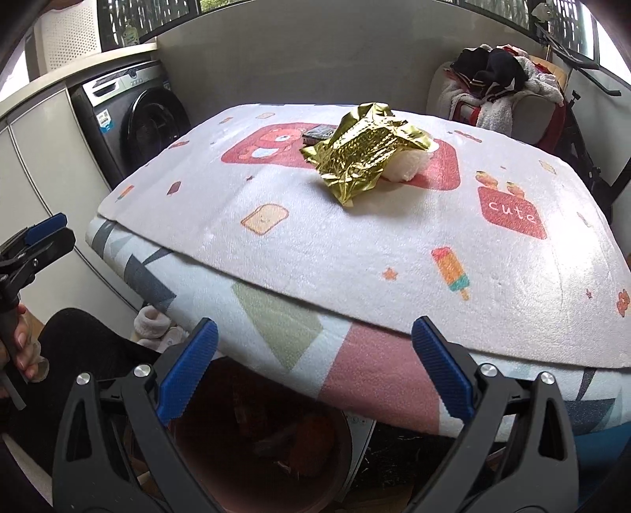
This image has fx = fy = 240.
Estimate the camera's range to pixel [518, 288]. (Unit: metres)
Depth: 0.151 m.
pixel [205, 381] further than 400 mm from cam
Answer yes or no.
No
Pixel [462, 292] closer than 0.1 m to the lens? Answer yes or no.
No
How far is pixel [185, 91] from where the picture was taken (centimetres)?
Its depth is about 89.9 cm.
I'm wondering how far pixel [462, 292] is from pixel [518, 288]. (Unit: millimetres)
Straight line: 60 mm.
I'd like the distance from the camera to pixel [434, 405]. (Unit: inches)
Approximately 4.6 in.
